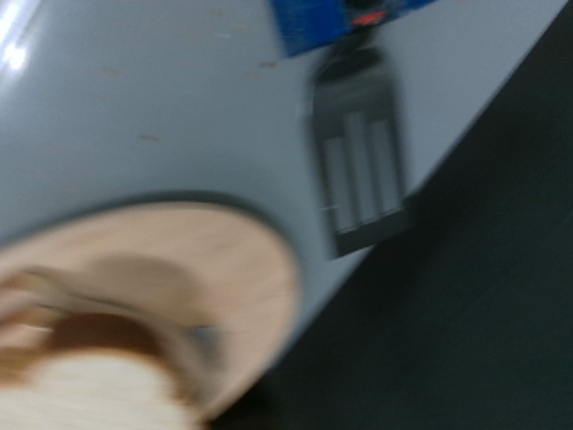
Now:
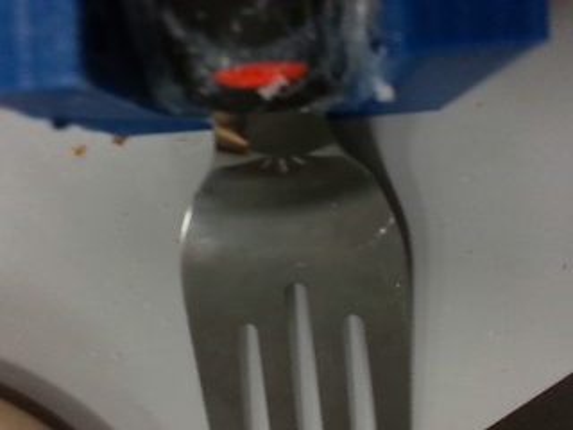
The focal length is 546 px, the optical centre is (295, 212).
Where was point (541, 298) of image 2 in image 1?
[444, 92]
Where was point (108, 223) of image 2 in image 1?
[258, 106]
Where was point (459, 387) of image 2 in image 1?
[418, 146]
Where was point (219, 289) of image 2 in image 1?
[312, 124]
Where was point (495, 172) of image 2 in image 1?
[416, 39]
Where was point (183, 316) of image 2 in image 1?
[296, 144]
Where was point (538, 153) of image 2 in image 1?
[431, 26]
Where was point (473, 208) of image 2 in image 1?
[410, 58]
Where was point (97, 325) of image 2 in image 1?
[257, 159]
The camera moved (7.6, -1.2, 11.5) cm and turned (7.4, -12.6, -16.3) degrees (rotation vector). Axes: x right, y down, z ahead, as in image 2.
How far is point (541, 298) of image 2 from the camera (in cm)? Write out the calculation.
In image 1: (444, 92)
Lens distortion: small
Corrected for the turn = (444, 92) rotated by (-7.4, 12.6, 16.3) degrees = (600, 224)
Shift in y = 224 - 298 = -74 px
Pixels from centre = 224 - 212 = 12 px
Depth = (focal length * move down - pixels from centre * move ahead) / shift = (546 * (-1.2) - 12 * 11.5) / (-74) = (-655.2 - 138) / (-74) = -793.2 / (-74) = 10.7 cm
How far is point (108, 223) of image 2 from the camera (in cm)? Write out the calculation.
In image 1: (258, 106)
Lens distortion: small
Corrected for the turn = (258, 106) rotated by (-7.4, 12.6, 16.3) degrees = (398, 187)
Shift in x = 398 - 108 = 290 px
Pixels from centre = 398 - 295 = 103 px
Depth = (focal length * move right - pixels from centre * move ahead) / shift = (546 * 7.6 - 103 * 11.5) / 290 = (4149.6 - 1184.5) / 290 = 2965.1 / 290 = 10.2 cm
